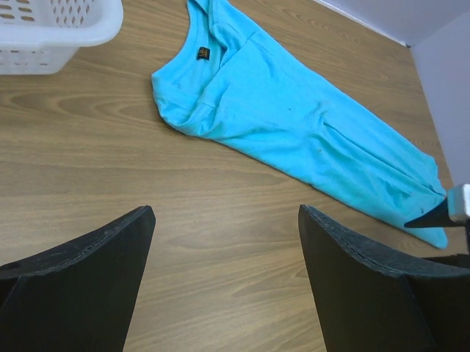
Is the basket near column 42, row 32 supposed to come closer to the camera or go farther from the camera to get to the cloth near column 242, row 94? farther
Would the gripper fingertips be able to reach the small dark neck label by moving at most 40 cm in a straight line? yep
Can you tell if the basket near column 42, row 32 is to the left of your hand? yep
